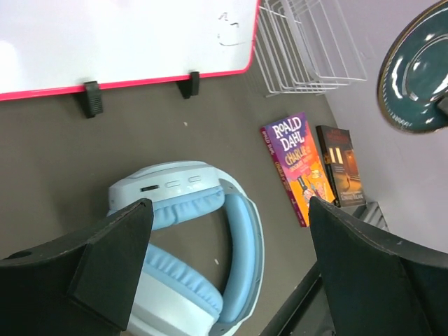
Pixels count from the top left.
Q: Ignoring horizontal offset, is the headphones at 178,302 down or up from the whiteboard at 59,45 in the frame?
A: down
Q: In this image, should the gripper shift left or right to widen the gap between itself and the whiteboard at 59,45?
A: right
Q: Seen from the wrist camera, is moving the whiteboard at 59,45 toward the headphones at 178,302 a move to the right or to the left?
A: right
